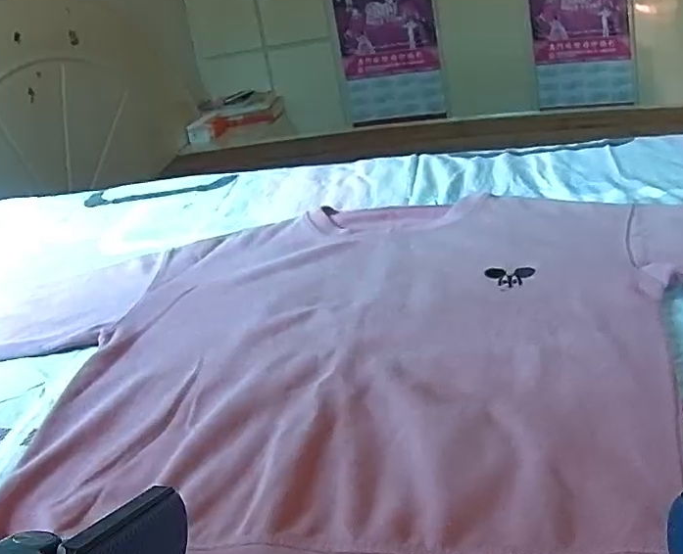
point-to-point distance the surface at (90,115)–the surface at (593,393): 197.7 centimeters
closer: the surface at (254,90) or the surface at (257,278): The surface at (257,278)
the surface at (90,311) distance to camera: 74.6 centimeters
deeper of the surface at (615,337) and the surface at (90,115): The surface at (90,115)
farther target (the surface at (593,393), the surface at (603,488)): The surface at (593,393)
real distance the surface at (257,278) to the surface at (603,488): 43.5 centimeters
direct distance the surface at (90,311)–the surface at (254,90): 238.1 centimeters
